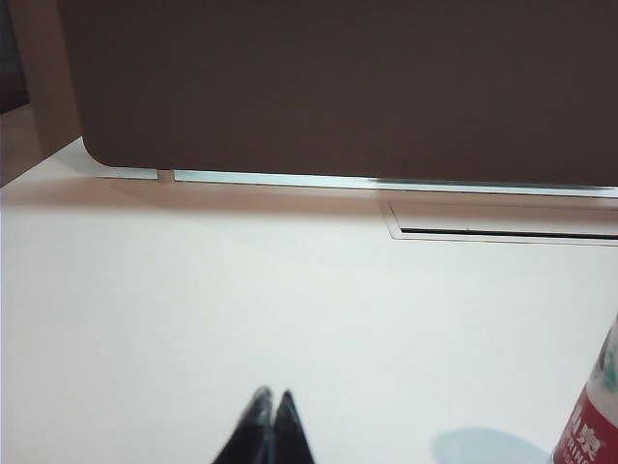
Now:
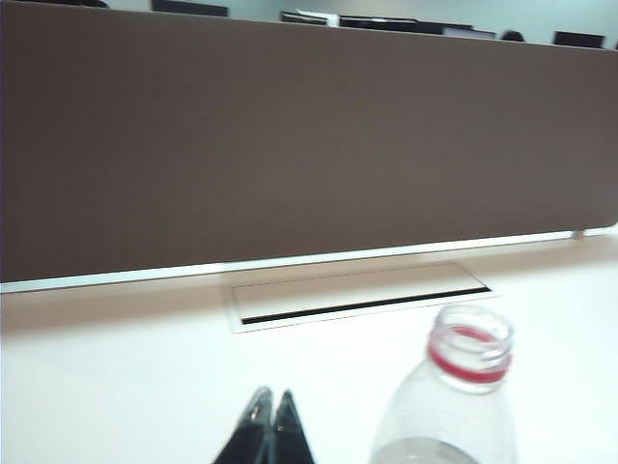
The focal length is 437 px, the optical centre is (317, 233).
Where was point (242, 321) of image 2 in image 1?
[402, 230]
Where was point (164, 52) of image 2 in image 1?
out of view
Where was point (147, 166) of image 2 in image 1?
[324, 66]
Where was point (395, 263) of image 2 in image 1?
[569, 203]
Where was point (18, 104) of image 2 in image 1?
out of view
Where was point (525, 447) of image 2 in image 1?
out of view
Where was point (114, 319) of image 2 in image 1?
[279, 212]
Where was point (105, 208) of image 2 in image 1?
[280, 107]
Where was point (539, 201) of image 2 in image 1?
out of view
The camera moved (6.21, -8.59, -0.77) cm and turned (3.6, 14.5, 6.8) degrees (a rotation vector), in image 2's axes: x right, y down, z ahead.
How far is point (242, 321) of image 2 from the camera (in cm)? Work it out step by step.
In image 1: (402, 230)
Lens distortion: small
Corrected for the turn = (402, 230) rotated by (-3.6, -14.5, -6.8) degrees = (291, 254)
Shift in y = 254 − 321 = -67 px
Pixels from centre = 254 − 233 = 21 px
Depth = (focal length × move down − pixels from centre × move ahead) / shift = (437 × (-8.59) − 21 × (-0.77)) / (-67) = (-3753.83 − (-16.17)) / (-67) = -3737.66 / (-67) = 55.8 cm
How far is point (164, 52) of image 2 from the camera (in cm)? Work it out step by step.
In image 1: out of view, so can't triangulate
Estimated depth ≈ 51.2 cm
